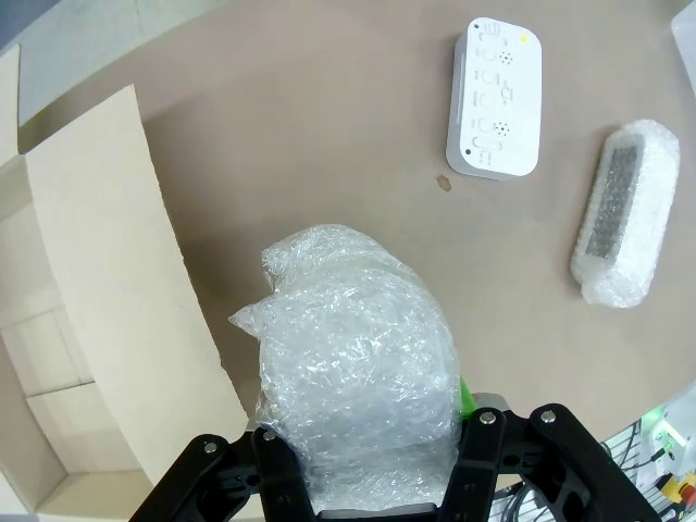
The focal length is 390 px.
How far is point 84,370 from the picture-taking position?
1.210 feet

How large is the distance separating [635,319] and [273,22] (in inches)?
19.36

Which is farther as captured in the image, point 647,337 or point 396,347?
point 647,337

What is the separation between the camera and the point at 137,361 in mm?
253

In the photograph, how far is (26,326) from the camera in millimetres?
361

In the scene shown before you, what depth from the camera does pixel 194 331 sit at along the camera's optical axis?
246mm

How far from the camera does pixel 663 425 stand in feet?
1.69

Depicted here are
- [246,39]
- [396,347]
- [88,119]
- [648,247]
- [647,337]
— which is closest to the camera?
[396,347]

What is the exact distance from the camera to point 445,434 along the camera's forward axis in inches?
4.13

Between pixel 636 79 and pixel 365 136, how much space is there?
321 mm

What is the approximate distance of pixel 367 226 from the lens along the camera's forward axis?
0.35m

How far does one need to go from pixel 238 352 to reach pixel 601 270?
34.2 cm

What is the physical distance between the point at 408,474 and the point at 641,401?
45.7 cm

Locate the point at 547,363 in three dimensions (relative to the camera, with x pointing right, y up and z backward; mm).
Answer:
(209, -102, -367)

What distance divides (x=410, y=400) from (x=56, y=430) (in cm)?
51.6

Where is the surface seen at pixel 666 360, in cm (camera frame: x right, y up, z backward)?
(40.0, -11.9, -36.8)

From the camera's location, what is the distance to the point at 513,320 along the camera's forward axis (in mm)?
359

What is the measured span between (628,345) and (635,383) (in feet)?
0.20

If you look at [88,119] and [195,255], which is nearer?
[88,119]

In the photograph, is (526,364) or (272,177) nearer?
(272,177)

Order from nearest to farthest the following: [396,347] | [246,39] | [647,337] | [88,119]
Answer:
1. [396,347]
2. [88,119]
3. [246,39]
4. [647,337]

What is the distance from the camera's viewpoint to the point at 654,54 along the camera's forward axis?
31.1 cm

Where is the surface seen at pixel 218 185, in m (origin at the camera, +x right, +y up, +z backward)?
(-0.118, 0.073, -0.341)
